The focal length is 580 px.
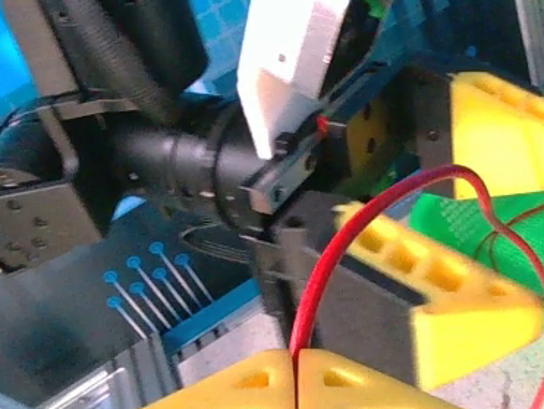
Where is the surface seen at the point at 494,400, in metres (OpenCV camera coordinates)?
(0.223, 0.196, 0.577)

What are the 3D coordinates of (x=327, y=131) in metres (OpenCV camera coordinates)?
(0.021, -0.027, 0.209)

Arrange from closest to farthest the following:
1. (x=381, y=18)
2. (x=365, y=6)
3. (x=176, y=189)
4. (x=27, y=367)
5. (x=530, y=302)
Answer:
(x=530, y=302) < (x=365, y=6) < (x=381, y=18) < (x=176, y=189) < (x=27, y=367)

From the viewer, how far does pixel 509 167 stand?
0.229m

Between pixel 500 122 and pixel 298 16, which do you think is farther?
pixel 500 122

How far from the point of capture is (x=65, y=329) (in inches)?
31.68

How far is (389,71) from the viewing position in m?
0.233

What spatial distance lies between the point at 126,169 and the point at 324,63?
0.124m

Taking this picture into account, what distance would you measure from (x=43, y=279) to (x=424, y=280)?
2.269 feet

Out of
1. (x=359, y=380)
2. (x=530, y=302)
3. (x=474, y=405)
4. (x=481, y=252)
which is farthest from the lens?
(x=481, y=252)

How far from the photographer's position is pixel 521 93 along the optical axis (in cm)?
22.4

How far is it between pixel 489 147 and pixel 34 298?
0.683 meters

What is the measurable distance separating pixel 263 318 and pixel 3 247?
0.544m

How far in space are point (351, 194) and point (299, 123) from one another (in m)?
0.034

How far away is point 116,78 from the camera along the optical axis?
22.0 cm

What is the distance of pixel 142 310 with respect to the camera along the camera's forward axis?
837 millimetres

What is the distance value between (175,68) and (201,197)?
0.174 feet

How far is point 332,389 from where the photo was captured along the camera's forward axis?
7.7cm

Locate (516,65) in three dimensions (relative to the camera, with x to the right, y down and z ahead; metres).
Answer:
(0.387, -0.220, 0.880)

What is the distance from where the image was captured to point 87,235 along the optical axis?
262 mm

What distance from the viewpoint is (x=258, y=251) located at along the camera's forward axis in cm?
20.0

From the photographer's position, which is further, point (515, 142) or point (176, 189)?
point (176, 189)

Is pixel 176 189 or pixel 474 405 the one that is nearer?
pixel 176 189
